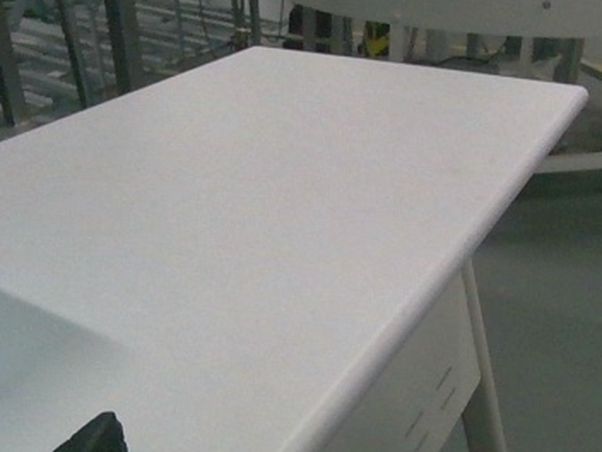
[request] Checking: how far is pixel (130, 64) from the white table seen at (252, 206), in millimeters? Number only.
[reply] 822
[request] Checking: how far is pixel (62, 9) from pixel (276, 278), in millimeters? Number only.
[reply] 1679
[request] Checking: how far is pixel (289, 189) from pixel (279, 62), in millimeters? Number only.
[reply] 406
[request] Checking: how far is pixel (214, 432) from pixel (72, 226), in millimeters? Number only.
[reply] 270
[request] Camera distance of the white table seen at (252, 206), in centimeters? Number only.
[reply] 57.5
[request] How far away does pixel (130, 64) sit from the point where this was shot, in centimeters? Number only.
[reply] 130.1
